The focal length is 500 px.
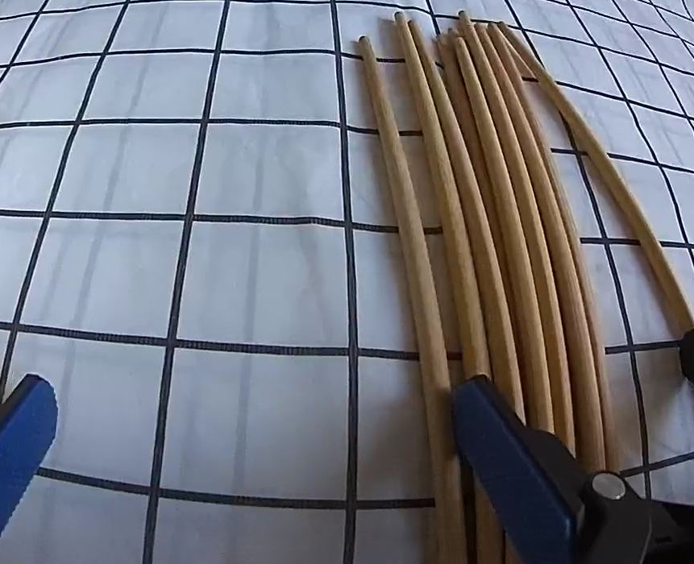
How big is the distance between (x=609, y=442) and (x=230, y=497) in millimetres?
105

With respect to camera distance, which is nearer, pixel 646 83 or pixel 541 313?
pixel 541 313

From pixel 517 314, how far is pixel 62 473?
12.9cm

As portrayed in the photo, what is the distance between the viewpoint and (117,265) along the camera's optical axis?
0.423 ft

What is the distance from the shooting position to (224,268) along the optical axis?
0.133 meters

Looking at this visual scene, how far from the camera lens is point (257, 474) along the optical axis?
111 mm

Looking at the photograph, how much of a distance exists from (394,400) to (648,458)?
0.087 metres

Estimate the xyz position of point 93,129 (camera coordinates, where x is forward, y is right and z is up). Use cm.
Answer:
(14.8, -8.7, 5.3)

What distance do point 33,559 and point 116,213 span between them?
0.103m

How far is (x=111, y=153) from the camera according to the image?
14.5 cm

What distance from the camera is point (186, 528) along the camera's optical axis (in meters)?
0.102

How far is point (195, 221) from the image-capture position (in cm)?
13.8

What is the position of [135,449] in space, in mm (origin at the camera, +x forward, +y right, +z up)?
(109, -50, -42)

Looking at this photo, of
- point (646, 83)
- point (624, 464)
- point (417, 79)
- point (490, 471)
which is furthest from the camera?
point (646, 83)

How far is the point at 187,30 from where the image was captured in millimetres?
175

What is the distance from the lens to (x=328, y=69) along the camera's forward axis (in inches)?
6.80

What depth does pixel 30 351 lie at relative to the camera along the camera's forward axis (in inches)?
4.47

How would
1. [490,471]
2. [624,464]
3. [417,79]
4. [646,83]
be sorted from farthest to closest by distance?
1. [646,83]
2. [417,79]
3. [624,464]
4. [490,471]

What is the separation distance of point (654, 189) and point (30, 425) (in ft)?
0.737

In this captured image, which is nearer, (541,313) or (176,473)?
(176,473)

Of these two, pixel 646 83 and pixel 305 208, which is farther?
pixel 646 83

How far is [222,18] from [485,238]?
0.457 ft

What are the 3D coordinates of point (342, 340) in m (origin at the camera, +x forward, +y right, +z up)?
(0.129, -0.001, -0.015)
